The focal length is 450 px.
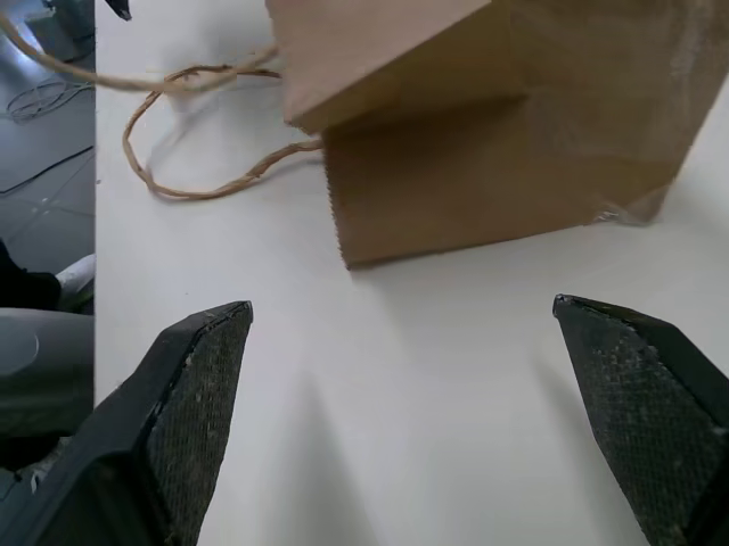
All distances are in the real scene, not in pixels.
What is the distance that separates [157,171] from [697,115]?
214mm

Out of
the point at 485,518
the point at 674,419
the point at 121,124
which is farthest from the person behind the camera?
the point at 121,124

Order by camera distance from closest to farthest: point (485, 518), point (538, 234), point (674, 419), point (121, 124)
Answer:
point (674, 419)
point (485, 518)
point (538, 234)
point (121, 124)

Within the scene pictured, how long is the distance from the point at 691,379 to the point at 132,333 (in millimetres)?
165

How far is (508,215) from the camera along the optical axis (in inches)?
6.06

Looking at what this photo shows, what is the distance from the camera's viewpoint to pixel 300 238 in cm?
18.0

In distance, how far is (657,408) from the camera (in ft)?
0.224

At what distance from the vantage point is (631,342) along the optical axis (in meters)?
0.075

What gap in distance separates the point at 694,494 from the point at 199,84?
0.861 feet

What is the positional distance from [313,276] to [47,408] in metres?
0.295

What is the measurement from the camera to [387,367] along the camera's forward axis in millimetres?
143

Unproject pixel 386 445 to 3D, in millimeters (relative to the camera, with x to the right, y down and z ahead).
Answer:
(8, 50, 130)

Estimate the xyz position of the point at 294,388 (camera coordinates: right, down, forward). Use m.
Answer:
(-0.020, 0.036, 0.142)

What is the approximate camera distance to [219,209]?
0.196 m

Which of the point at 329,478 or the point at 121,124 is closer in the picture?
the point at 329,478

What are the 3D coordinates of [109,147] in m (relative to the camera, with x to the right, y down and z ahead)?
(-0.128, -0.065, 0.228)

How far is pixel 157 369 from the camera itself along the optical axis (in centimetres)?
6.7

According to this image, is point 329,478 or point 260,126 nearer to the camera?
point 329,478

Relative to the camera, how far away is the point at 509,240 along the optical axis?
0.164 m

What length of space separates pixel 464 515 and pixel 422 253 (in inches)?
3.41

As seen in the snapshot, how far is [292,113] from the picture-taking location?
10.4 cm

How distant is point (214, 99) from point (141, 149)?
0.047m

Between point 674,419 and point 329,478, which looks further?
point 329,478
